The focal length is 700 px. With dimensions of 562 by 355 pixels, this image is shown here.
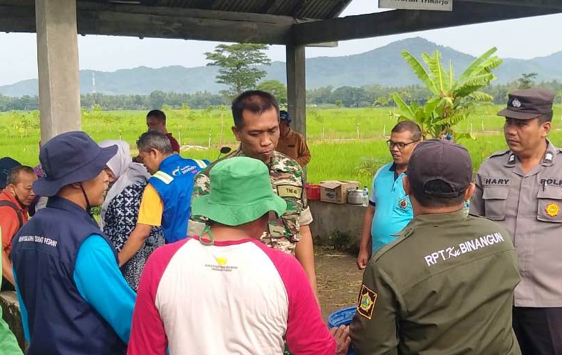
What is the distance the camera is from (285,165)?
3.14m

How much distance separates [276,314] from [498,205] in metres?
1.75

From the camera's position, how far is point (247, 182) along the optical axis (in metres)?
2.01

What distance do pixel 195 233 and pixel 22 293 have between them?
2.25ft

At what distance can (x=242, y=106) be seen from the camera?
10.1 feet

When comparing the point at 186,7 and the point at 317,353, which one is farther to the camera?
the point at 186,7

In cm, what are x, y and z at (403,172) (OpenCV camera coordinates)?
(74, -3, 431)

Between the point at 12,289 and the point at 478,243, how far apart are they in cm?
400

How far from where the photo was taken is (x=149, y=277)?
2003 mm

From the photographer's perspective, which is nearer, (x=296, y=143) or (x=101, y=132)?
(x=296, y=143)

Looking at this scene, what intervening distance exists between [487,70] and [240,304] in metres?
9.71

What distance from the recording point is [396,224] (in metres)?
4.24

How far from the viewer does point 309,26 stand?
33.7 feet

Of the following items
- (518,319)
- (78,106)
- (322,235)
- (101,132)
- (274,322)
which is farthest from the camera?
(101,132)

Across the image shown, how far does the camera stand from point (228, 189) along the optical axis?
202 cm

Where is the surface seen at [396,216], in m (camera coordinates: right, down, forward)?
(0.69, 0.24, 4.25)

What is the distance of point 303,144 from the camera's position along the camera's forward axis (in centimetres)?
737

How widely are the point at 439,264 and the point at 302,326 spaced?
44 centimetres

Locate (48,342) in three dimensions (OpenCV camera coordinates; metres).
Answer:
(-0.81, 0.58, 2.41)

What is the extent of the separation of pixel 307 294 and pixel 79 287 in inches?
32.9

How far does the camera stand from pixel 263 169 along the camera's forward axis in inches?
81.9

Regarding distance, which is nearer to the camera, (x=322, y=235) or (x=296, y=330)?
(x=296, y=330)

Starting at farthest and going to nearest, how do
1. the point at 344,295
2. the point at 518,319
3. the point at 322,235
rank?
the point at 322,235 > the point at 344,295 > the point at 518,319
